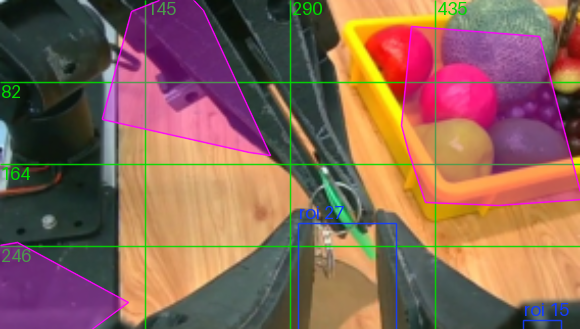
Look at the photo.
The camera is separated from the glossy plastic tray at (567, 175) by 436 mm.
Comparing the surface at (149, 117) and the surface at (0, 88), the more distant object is the surface at (149, 117).
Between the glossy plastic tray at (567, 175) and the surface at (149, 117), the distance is 399 mm.
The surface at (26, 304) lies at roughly 383 mm from the camera.
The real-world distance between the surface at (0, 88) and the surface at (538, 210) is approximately 460 mm.
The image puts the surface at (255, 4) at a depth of 160 mm.
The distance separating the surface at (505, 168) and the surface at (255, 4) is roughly 372 mm.
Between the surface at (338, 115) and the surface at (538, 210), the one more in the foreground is the surface at (338, 115).
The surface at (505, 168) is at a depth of 461 mm.
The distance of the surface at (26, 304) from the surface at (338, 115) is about 292 mm.
